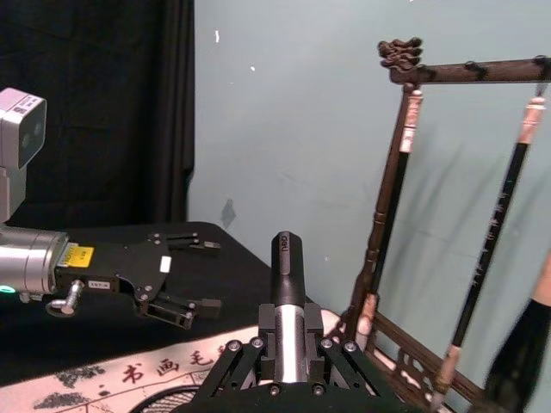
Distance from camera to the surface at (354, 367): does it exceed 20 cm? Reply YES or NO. NO
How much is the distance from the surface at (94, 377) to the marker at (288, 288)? The distance separating the surface at (94, 377) and the marker at (288, 288) is roughly 29.6 cm.
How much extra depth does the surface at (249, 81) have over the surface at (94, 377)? The distance from the camera to the surface at (249, 81) exceeds that to the surface at (94, 377) by 33.9 cm.
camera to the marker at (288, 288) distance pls From the lens, the marker at (288, 288) is about 16.4 cm away.
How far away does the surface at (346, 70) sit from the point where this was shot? The surface at (346, 70) appears at a camera distance of 48.3 cm.
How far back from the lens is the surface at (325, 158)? Looking through the camera, the surface at (325, 158) is about 52.6 cm away.
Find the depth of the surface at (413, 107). Measured from the camera, the surface at (413, 107) is 27.0 cm away.
